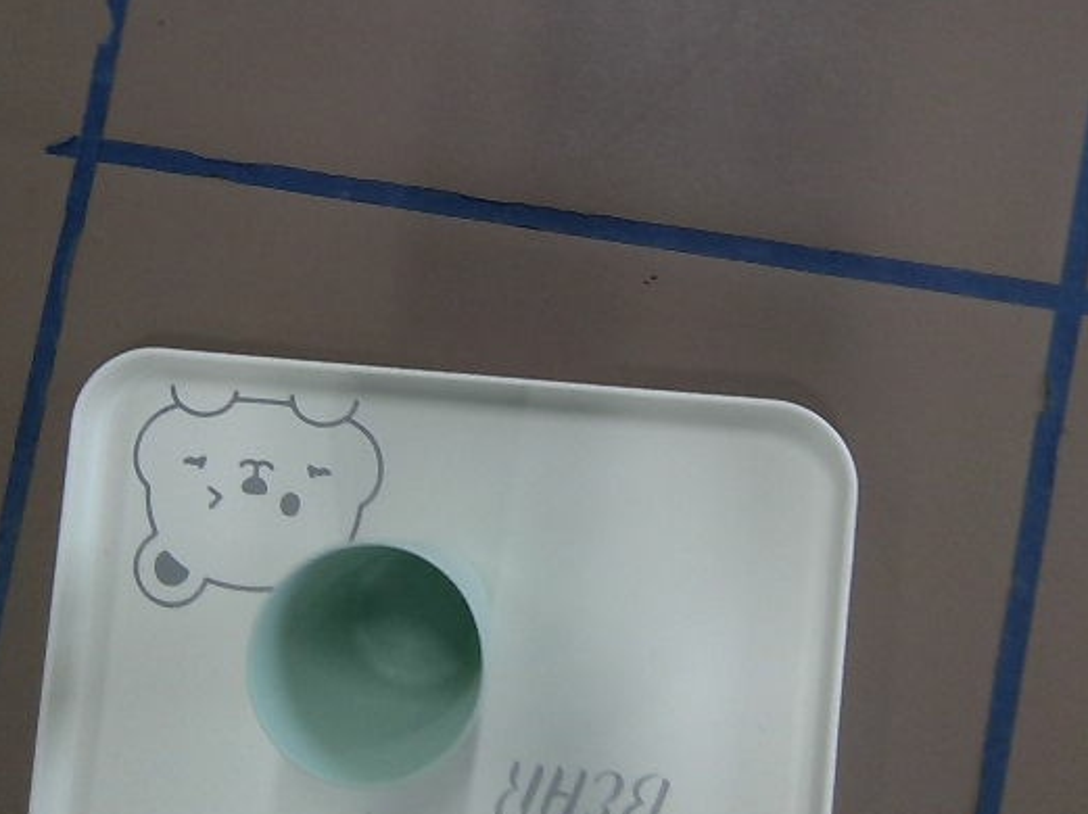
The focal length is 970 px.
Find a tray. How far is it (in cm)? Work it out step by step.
Location: (652, 543)
Opposite edges: (52, 609), (841, 673)
Size in pixels = sqrt((841 - 52)**2 + (673 - 609)**2) = 792 px
Physical size ~ 31.3 cm
Depth = focal length * physical size / size in pixels = 970 * 31.3 / 792 = 38.3 cm
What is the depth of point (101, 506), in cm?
39.4
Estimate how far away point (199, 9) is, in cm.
40.8
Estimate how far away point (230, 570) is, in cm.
39.1
